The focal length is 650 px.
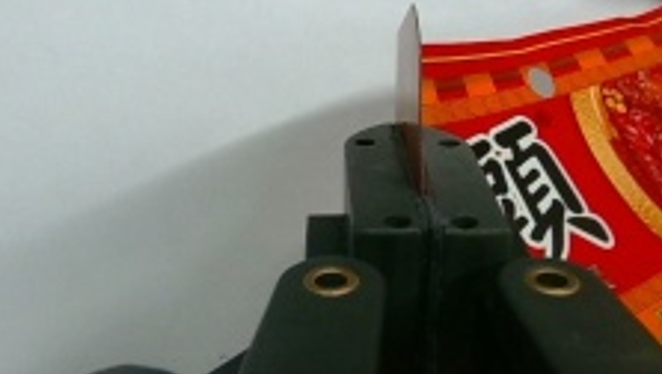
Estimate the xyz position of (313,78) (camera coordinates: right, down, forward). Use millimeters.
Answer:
(-4, -26, 157)

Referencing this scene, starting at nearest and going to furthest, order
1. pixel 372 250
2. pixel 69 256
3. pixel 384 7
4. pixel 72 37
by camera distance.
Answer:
pixel 372 250 → pixel 69 256 → pixel 72 37 → pixel 384 7

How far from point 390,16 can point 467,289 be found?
110 millimetres

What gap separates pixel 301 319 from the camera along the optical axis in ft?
0.228

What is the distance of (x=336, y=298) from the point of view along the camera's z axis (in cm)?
7.3

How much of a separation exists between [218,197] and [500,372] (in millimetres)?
75

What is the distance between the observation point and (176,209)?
13.1 centimetres

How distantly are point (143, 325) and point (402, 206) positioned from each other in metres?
0.055

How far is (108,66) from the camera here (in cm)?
14.6

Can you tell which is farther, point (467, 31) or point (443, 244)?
point (467, 31)

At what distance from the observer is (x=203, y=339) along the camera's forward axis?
117 millimetres

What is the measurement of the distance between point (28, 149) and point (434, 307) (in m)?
0.090

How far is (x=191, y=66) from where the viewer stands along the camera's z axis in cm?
15.1

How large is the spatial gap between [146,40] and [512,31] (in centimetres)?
10.0

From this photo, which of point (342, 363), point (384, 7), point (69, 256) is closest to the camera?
point (342, 363)

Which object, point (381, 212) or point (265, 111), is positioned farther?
point (265, 111)

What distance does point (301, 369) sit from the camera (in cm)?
6.1

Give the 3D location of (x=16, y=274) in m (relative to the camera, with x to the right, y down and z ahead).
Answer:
(-0.056, 0.016, 0.117)

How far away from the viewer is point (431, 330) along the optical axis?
8.4cm

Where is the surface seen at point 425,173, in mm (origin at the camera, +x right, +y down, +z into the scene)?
(15, -2, 98)

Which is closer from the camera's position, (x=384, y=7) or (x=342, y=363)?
(x=342, y=363)

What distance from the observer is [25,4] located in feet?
0.496
